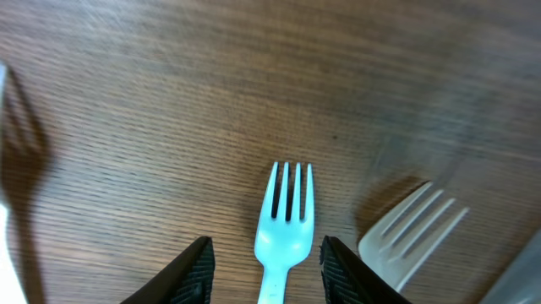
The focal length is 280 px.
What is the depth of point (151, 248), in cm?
13.0
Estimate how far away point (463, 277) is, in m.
0.157
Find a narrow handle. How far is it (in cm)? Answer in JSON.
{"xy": [275, 275], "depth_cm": 13.3}
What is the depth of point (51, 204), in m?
0.116
